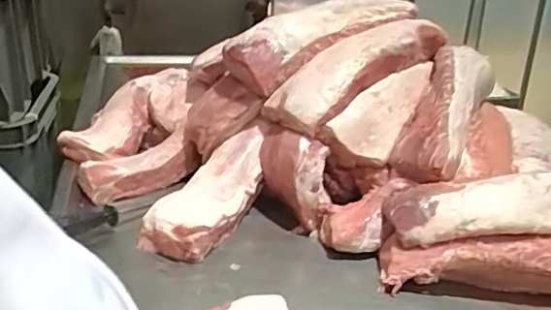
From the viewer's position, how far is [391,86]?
1.12 meters

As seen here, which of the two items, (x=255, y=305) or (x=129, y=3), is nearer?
(x=255, y=305)

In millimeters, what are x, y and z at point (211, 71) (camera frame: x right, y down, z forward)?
(-139, -184, 1224)

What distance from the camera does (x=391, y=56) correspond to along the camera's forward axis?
111.3 centimetres

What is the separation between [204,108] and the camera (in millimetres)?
1148

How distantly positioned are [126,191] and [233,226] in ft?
0.75

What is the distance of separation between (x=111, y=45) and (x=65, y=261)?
2.39 m

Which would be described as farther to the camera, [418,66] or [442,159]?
[418,66]

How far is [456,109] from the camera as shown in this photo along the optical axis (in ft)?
3.38

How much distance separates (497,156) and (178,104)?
27.41 inches

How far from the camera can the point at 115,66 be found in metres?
2.03

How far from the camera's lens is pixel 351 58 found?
3.538 ft

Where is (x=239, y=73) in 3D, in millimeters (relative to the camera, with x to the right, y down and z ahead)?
(-73, -164, 1119)

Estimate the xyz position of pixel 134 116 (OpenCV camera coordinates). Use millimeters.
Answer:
(-327, -89, 1295)

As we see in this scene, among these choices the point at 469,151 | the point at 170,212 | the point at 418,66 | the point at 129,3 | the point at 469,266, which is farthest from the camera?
the point at 129,3

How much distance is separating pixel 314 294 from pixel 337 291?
0.128ft

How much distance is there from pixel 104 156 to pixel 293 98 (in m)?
0.43

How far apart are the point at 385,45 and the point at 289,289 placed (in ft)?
1.77

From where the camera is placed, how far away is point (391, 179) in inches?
40.04

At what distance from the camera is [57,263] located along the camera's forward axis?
307 mm

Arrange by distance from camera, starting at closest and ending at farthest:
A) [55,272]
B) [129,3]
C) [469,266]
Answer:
[55,272] < [469,266] < [129,3]

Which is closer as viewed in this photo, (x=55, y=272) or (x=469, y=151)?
(x=55, y=272)

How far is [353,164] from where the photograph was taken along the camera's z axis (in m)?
1.07
